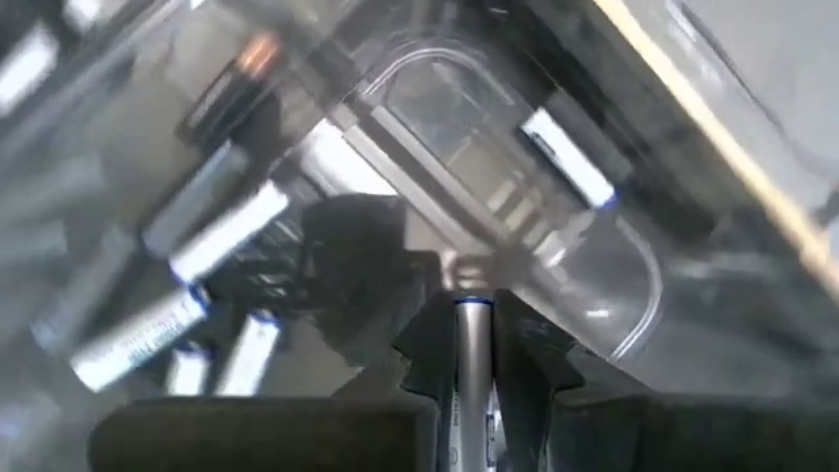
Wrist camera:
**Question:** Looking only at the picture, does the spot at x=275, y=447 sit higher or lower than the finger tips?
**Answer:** Lower

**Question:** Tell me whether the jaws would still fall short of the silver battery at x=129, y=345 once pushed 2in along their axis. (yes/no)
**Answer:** No

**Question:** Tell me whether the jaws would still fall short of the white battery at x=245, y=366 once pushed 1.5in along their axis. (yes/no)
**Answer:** No

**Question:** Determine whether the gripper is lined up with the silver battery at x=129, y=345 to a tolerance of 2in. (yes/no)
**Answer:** No

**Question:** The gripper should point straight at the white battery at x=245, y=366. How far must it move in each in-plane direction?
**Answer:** Left by 2.8in, down by 1.3in

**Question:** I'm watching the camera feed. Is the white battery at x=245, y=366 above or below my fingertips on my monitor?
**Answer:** Below

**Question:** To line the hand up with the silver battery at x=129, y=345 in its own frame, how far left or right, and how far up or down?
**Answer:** Left by 4.1in, down by 0.9in

